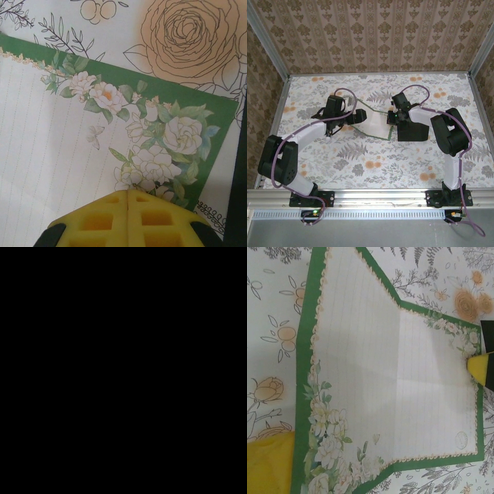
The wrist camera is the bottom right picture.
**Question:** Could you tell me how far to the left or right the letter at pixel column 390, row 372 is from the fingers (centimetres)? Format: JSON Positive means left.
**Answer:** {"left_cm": 1.4}

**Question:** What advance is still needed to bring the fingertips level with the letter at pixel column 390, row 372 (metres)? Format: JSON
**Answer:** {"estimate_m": 0.110}

